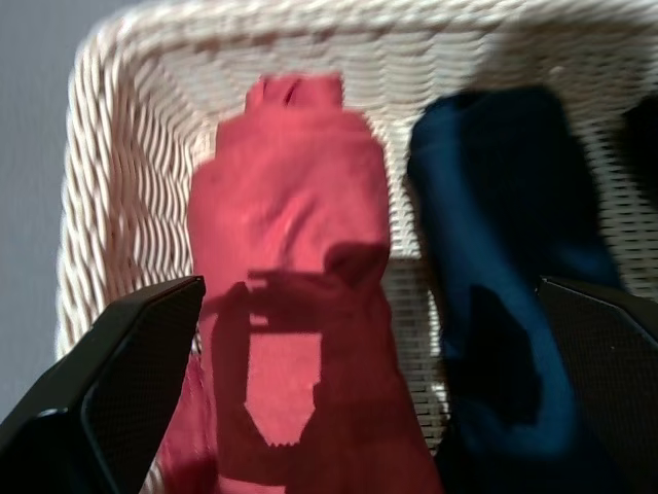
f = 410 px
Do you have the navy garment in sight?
Yes.

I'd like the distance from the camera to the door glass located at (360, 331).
I don't see the door glass anywhere in the frame.

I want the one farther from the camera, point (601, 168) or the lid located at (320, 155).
I can't see the lid here.

